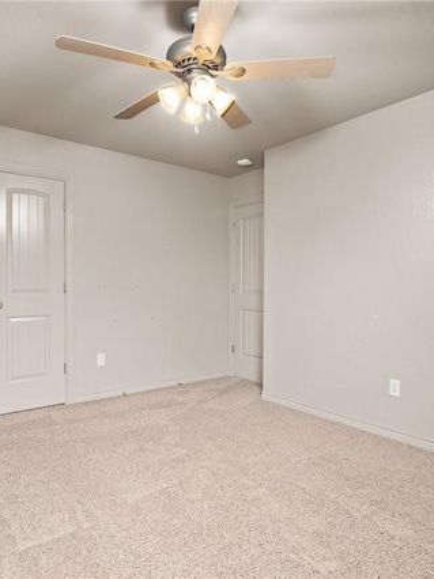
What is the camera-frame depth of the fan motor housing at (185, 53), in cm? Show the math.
Edge pixels: (166, 52), (226, 56)
True size across the view ~ 27.0 cm
Size in the image = sqrt((226 - 166)**2 + (56 - 52)**2) = 60 px
Focal length ~ 410 px
Distance from the camera = focal length * true size / size in the image = 410 * 27.0 / 60 = 184.5 cm
